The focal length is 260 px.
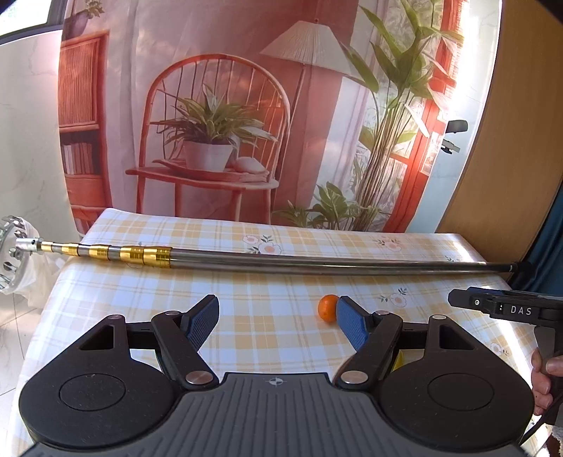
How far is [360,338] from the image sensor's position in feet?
0.336

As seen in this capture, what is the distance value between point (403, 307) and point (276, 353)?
22.2 centimetres

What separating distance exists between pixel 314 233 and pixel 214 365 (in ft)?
1.072

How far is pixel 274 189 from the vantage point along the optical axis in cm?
78.3

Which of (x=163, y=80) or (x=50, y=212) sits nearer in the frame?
(x=163, y=80)

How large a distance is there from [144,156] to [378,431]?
801mm

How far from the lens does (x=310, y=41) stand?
52.8cm

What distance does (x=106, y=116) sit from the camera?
1.896 feet

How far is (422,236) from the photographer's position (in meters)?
0.591

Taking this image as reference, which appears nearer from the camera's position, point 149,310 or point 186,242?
point 149,310

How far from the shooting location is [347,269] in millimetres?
401

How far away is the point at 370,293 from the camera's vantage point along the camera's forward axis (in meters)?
0.389

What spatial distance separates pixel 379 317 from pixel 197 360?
7.2 centimetres

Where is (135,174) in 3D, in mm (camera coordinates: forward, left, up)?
(699, 426, 191)

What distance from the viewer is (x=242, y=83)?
58.8 cm

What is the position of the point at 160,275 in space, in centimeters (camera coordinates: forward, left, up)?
(34.2, 16.3, -5.3)

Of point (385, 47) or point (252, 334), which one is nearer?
point (252, 334)
